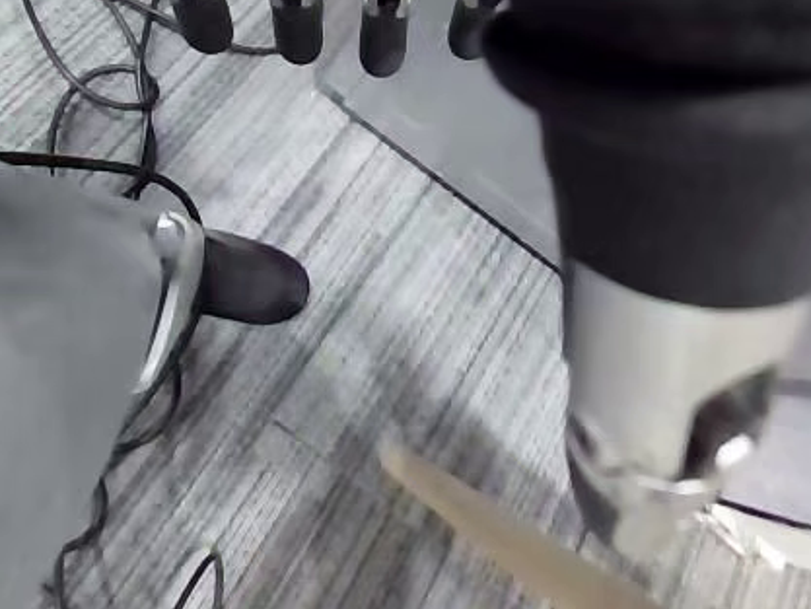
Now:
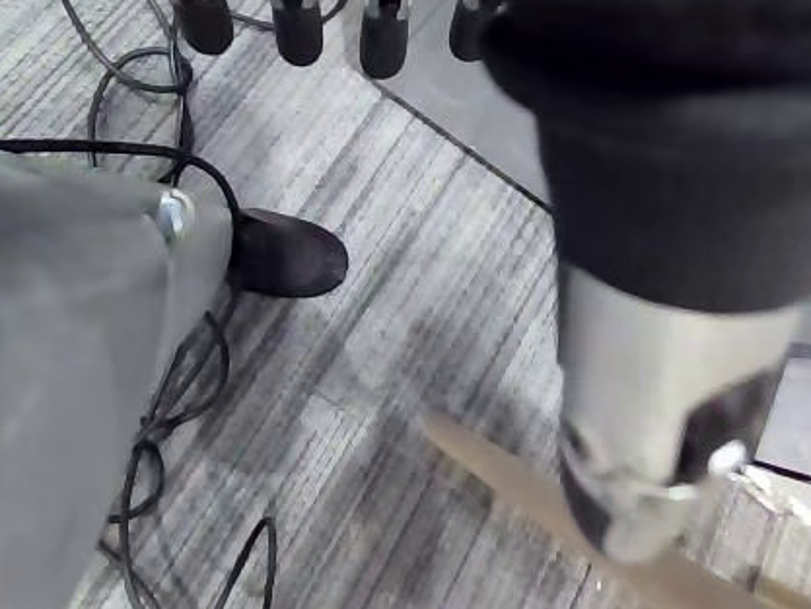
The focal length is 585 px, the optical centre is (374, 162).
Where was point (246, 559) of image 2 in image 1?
[189, 598]
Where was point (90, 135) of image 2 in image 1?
[49, 149]
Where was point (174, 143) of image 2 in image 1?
[136, 160]
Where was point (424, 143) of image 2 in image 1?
[391, 167]
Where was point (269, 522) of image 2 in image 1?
[216, 558]
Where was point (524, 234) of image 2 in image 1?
[489, 262]
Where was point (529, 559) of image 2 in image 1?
[490, 602]
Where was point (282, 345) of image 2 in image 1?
[238, 371]
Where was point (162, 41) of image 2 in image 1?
[129, 60]
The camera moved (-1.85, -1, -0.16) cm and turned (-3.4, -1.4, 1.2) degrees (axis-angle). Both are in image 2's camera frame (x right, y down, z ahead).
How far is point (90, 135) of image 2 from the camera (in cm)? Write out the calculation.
Match in image 1: (49, 149)
Lens distortion: small
Corrected for the turn = (49, 149) rotated by (3.4, 1.4, -1.2) degrees = (66, 121)
Shift in x = 66 - 90 = -24 px
Pixels from centre = 66 - 374 = -308 px
Depth = (focal length * move right - pixels from centre * move ahead) / shift = (585 * (-1.85) - (-308) * (-0.16)) / (-24) = (-1082.25 - 49.28) / (-24) = -1131.53 / (-24) = 47.1 cm
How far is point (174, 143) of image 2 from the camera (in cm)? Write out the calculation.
Match in image 1: (136, 160)
Lens distortion: small
Corrected for the turn = (136, 160) rotated by (3.4, 1.4, -1.2) degrees = (152, 130)
Shift in x = 152 - 174 = -22 px
Pixels from centre = 152 - 374 = -222 px
Depth = (focal length * move right - pixels from centre * move ahead) / shift = (585 * (-1.85) - (-222) * (-0.16)) / (-22) = (-1082.25 - 35.52) / (-22) = -1117.77 / (-22) = 50.8 cm
